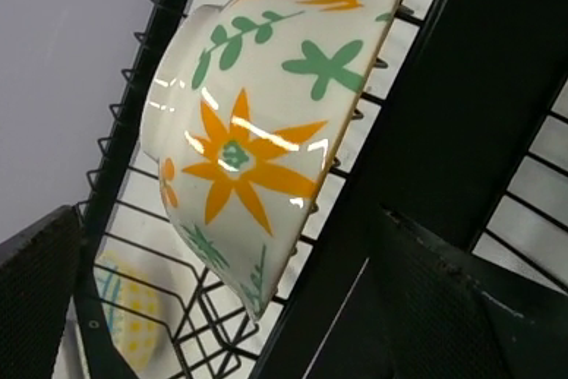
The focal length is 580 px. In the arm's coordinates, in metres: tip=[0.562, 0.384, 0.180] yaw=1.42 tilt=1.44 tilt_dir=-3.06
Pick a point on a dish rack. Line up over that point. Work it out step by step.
Dish rack: at (518, 120)
Spot straight below the gripper: (224, 199)
Offset right in the picture ≈ 0.011 m
Offset up in the picture ≈ 0.048 m
Picture right, in the arm's axes = (cos(yaw), sin(yaw)) = (cos(1.42), sin(1.42)) = (0.150, 0.989)
Picture up, in the arm's axes = (-sin(yaw), cos(yaw)) = (-0.989, 0.150)
Move = offset right × picture right + offset up × picture up = 0.011 × (0.150, 0.989) + 0.048 × (-0.989, 0.150) = (-0.046, 0.018) m
New position = tip + move = (0.562, 0.384) + (-0.046, 0.018) = (0.516, 0.402) m
Length of the move = √((-0.046)² + 0.018²) = 0.049 m
Lined up already (within 0.02 m)? 0.049 ≥ 0.02, so no
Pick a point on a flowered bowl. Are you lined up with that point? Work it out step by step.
Flowered bowl: at (258, 81)
Spot straight below the gripper: (224, 199)
Offset right in the picture ≈ 0.023 m
Offset up in the picture ≈ 0.024 m
Picture right, in the arm's axes = (cos(yaw), sin(yaw)) = (cos(1.42), sin(1.42)) = (0.150, 0.989)
Picture up, in the arm's axes = (-sin(yaw), cos(yaw)) = (-0.989, 0.150)
Move = offset right × picture right + offset up × picture up = 0.023 × (0.150, 0.989) + 0.024 × (-0.989, 0.150) = (-0.020, 0.026) m
New position = tip + move = (0.562, 0.384) + (-0.020, 0.026) = (0.542, 0.410) m
Length of the move = √((-0.020)² + 0.026²) = 0.033 m
Lined up (within 0.02 m)? 0.033 ≥ 0.02, so no
